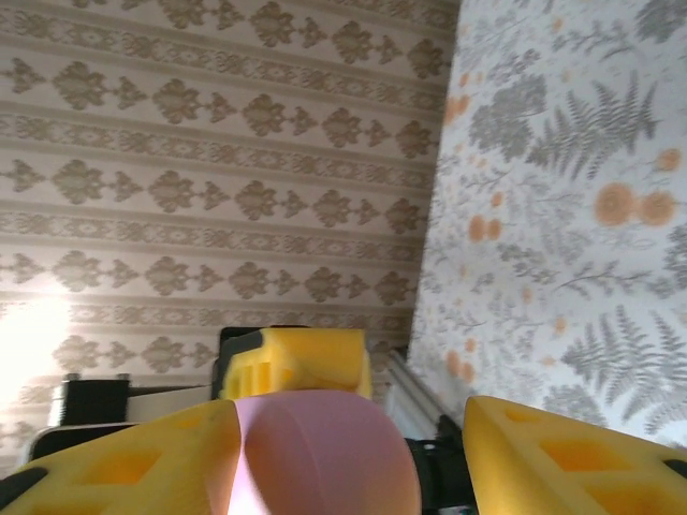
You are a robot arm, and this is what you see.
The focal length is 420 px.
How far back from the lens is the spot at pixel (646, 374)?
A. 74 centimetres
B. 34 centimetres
B.

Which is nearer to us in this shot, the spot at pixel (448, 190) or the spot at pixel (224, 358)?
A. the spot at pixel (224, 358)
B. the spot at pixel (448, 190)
A.

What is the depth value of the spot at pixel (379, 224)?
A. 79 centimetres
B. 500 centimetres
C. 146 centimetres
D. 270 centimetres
A.

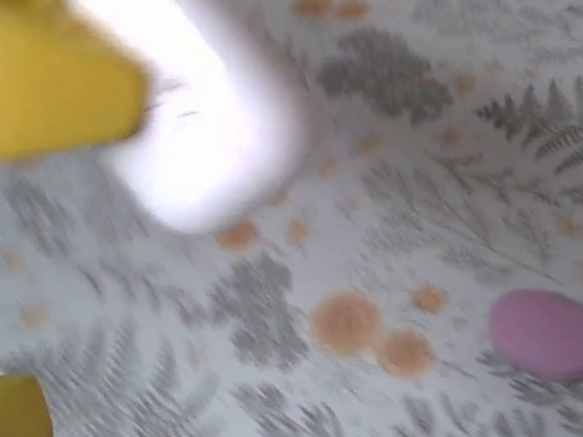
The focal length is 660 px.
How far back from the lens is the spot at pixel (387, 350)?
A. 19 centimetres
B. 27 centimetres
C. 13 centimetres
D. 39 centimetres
D.

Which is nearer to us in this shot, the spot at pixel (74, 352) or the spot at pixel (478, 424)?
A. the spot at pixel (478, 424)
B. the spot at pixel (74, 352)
A.

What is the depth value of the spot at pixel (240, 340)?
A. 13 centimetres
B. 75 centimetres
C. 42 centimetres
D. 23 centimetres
C.

